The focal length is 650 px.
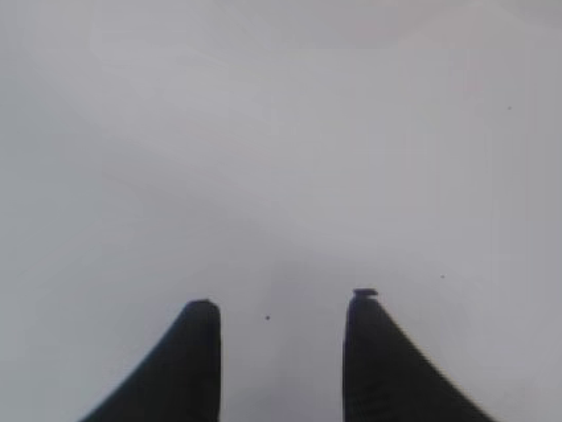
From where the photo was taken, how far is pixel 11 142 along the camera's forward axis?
291 millimetres

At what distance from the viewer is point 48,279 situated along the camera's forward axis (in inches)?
11.69

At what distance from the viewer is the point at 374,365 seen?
9.4cm

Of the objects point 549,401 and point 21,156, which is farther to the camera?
point 549,401

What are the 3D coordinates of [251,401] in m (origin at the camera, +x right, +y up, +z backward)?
(-0.014, -0.088, -0.309)

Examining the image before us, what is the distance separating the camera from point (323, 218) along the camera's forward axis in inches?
12.00

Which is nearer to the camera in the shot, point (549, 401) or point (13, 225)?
point (13, 225)

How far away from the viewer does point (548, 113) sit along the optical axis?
0.31m

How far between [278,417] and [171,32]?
0.18 m

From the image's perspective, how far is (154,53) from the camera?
0.29 meters

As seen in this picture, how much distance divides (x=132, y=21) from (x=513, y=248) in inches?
8.13

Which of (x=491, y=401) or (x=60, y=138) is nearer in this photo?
(x=60, y=138)

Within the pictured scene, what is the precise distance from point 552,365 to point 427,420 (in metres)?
0.27

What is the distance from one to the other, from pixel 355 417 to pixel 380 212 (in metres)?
0.20

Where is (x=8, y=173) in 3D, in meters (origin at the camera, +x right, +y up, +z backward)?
(-0.122, 0.017, -0.292)

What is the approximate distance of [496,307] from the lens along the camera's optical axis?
0.32 metres

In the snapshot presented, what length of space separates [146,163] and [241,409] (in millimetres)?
122

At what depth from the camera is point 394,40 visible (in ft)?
0.99

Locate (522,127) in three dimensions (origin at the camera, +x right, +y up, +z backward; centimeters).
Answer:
(11.4, 4.0, -30.9)

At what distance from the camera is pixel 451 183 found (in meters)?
0.31

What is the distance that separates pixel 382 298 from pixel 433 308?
0.03 metres
